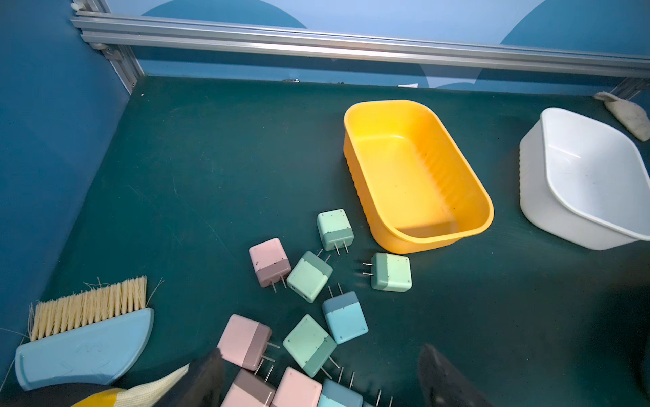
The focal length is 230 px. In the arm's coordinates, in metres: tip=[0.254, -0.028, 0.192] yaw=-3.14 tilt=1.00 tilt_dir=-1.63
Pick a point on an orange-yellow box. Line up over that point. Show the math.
Orange-yellow box: pixel (414, 166)
Going straight down, the gripper lands at: (306, 352)
Gap right in the image ≈ 0.178 m
Gap up in the image ≈ 0.260 m
Image right, in the arm's axes = (cos(yaw), sin(yaw)) = (cos(-3.14), sin(-3.14)) = (-1.000, -0.002)
Image up, in the arm's axes = (-sin(yaw), cos(yaw)) = (0.002, -1.000)
Move = gap right × image right + gap up × image up = 0.178 × (-1.000, -0.002) + 0.260 × (0.002, -1.000) = (-0.177, -0.260) m
New position = tip + move = (0.254, -0.028) + (-0.177, -0.260) = (0.077, -0.288) m
Length of the move = √((-0.177)² + (-0.260)²) = 0.315 m
Lined up to begin with (within 0.02 m)? 0.315 ≥ 0.02, so no
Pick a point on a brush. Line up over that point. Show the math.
Brush: pixel (84, 347)
Going straight down, the gripper lands at: (306, 352)
Gap right in the image ≈ -0.225 m
Gap up in the image ≈ 0.004 m
Image right, in the arm's axes = (cos(yaw), sin(yaw)) = (cos(-3.14), sin(-3.14)) = (-1.000, -0.002)
Image up, in the arm's axes = (-sin(yaw), cos(yaw)) = (0.002, -1.000)
Move = gap right × image right + gap up × image up = -0.225 × (-1.000, -0.002) + 0.004 × (0.002, -1.000) = (0.225, -0.004) m
New position = tip + move = (0.254, -0.028) + (0.225, -0.004) = (0.479, -0.032) m
Length of the move = √(0.225² + (-0.004)²) = 0.225 m
Lined up to begin with (within 0.02 m)? 0.225 ≥ 0.02, so no
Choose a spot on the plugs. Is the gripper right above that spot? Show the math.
Plugs: pixel (309, 276)
Going straight down, the gripper lands at: (306, 352)
Gap right in the image ≈ 0.002 m
Gap up in the image ≈ 0.072 m
Image right, in the arm's axes = (cos(yaw), sin(yaw)) = (cos(-3.14), sin(-3.14)) = (-1.000, -0.002)
Image up, in the arm's axes = (-sin(yaw), cos(yaw)) = (0.002, -1.000)
Move = gap right × image right + gap up × image up = 0.002 × (-1.000, -0.002) + 0.072 × (0.002, -1.000) = (-0.002, -0.072) m
New position = tip + move = (0.254, -0.028) + (-0.002, -0.072) = (0.252, -0.100) m
Length of the move = √((-0.002)² + (-0.072)²) = 0.072 m
Lined up (within 0.02 m)? 0.072 ≥ 0.02, so no
